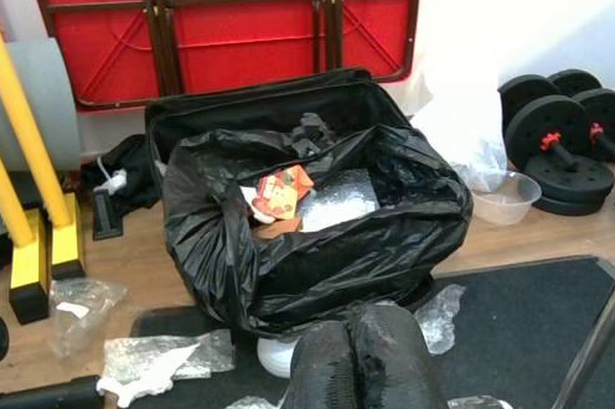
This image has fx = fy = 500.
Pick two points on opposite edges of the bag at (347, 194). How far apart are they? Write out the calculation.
Physical size: about 50.2 cm
Edge pixels: (165, 227), (457, 175)
Size in the image = sqrt((457 - 165)^2 + (227 - 175)^2) = 297 px
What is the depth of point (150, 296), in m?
0.958
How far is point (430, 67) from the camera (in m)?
1.345
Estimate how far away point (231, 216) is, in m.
0.757
